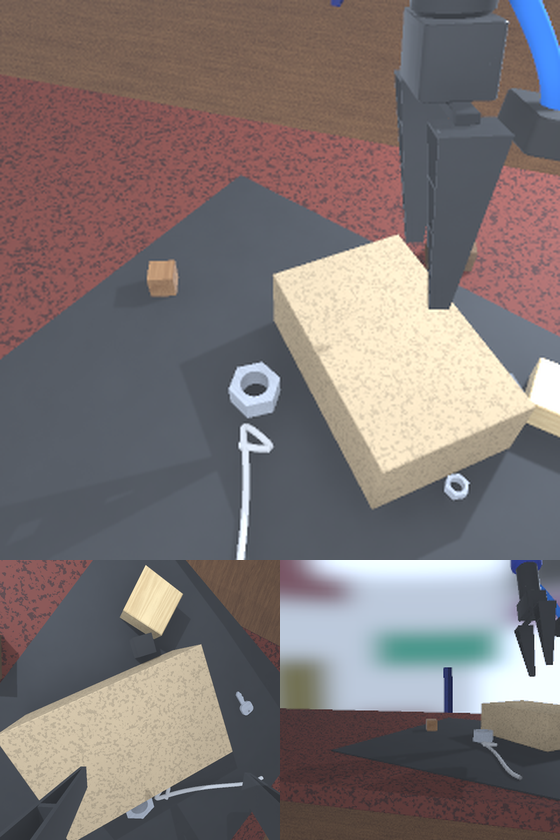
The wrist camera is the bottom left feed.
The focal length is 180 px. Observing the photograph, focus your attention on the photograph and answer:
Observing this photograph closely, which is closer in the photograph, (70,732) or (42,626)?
(70,732)

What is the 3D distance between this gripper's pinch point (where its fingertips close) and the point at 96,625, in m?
0.181

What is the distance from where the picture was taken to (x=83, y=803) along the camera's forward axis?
0.544 ft

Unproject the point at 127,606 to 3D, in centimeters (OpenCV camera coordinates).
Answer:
(-1.3, -9.6, 18.0)

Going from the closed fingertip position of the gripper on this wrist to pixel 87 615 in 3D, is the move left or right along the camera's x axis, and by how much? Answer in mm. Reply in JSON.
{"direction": "left", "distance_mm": 73}

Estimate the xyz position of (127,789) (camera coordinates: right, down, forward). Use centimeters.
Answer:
(-1.3, 8.9, 17.5)

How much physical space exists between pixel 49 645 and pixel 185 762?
0.196 meters

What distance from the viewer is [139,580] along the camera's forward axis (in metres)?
0.179

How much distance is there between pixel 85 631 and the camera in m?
0.202

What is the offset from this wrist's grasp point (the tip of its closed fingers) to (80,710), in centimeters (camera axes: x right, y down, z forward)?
(-6.3, -3.5, 5.4)

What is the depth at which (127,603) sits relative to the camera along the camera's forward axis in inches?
7.09

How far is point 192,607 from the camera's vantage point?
0.747ft

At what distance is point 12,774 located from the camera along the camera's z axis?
8.29 inches

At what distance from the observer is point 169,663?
16.1 centimetres

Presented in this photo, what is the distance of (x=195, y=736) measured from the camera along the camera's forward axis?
0.183 meters

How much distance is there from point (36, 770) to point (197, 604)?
10.20 inches

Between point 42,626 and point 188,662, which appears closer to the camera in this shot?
point 188,662

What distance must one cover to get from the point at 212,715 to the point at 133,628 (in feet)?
0.448

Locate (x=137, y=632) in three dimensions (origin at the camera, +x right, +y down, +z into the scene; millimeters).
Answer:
(-3, -83, 216)

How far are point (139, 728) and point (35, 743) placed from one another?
8.9cm

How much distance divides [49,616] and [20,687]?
8.4cm

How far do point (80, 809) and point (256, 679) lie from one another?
293 millimetres

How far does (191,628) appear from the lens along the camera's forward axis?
23.2cm
